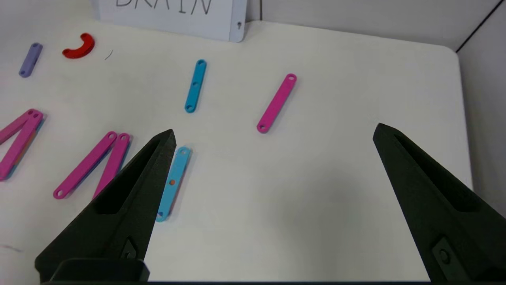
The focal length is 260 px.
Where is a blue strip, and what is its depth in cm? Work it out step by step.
Pixel: (176, 172)
Opposite edges: (159, 221), (185, 147)
Size in the image = sqrt((185 - 159)^2 + (221 - 147)^2) = 78 px
Actual size ≈ 11.8 cm
Depth = focal length * actual size / size in the image = 260 * 11.8 / 78 = 39.3 cm
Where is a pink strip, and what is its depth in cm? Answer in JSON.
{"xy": [282, 95], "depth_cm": 44.1}
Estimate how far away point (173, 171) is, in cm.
39.3
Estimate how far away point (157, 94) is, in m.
0.472
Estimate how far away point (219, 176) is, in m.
0.399
